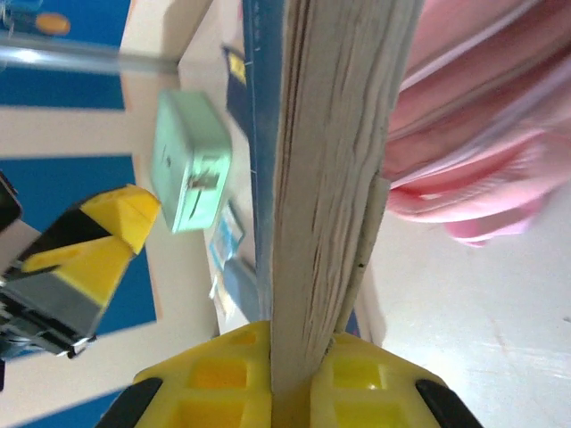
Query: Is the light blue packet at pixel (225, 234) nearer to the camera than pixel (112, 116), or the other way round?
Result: The light blue packet at pixel (225, 234)
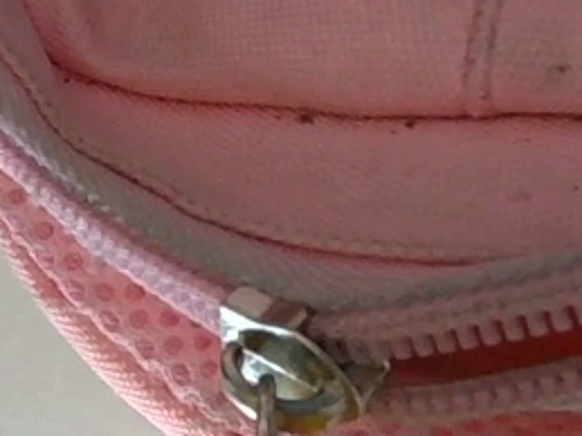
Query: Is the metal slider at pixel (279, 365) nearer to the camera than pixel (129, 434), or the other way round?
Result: The metal slider at pixel (279, 365)
